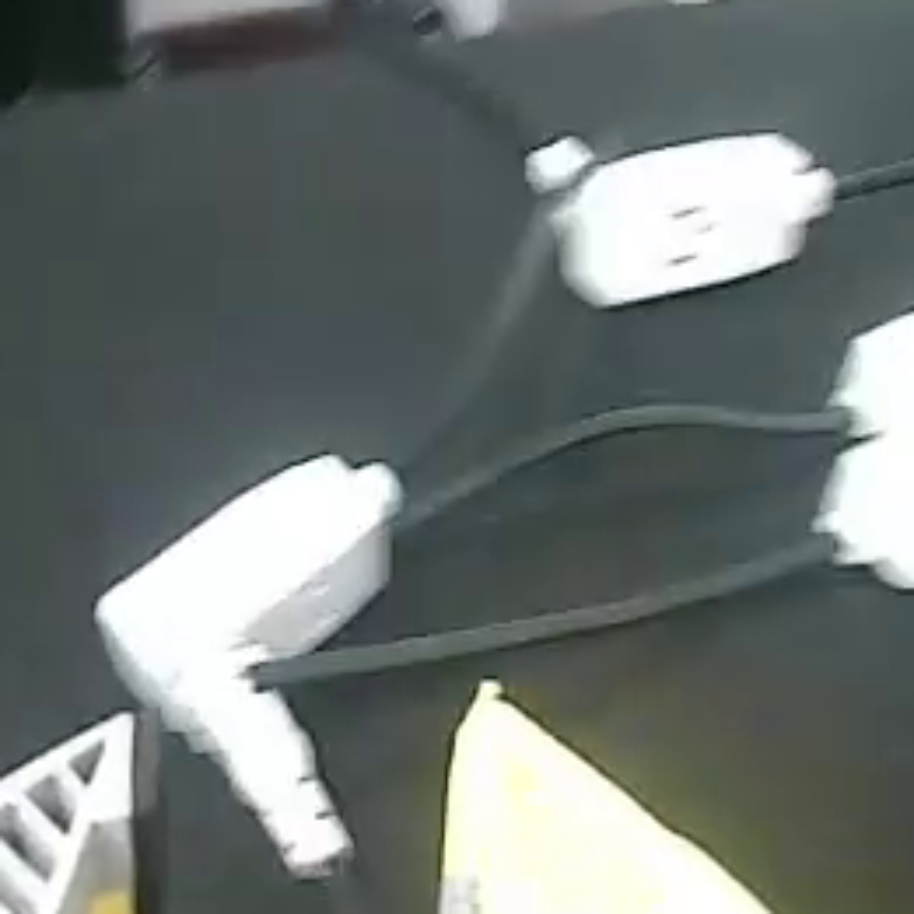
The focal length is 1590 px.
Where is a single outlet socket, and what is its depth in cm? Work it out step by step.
Pixel: (695, 222)
Opposite edges: (565, 245), (827, 185)
Size in the image = √((827 − 565)² + (245 − 185)²) = 269 px
Real size ≈ 6.6 cm
Depth = focal length × real size ÷ size in the image = 1590 × 6.6 ÷ 269 = 39.0 cm
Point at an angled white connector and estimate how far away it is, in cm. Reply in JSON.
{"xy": [257, 579], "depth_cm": 28.7}
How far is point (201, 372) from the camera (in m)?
0.381
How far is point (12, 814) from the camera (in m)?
0.116
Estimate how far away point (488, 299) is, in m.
0.402
